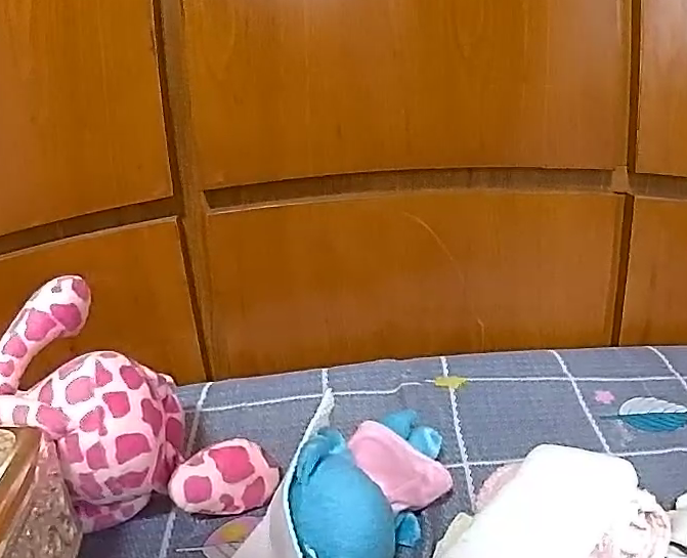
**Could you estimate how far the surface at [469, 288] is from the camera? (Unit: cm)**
56.3 centimeters

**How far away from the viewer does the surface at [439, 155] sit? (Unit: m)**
0.527 meters

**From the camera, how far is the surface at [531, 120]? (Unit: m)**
0.519 meters

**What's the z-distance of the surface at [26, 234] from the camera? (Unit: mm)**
535 millimeters

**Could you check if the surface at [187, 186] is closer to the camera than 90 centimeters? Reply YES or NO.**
YES

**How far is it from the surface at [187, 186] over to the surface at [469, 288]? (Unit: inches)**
10.4 inches

